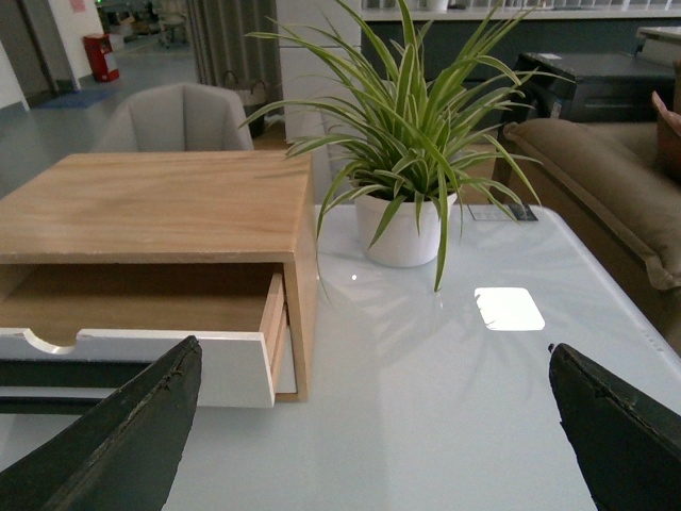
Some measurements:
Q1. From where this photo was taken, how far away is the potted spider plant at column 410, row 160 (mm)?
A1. 577

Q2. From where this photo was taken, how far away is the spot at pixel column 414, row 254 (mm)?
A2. 694

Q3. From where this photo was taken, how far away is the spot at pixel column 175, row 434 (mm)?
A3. 86

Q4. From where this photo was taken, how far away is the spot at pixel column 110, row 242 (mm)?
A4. 387

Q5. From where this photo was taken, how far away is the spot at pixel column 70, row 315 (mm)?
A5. 426

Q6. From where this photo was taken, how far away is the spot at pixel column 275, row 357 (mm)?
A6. 361

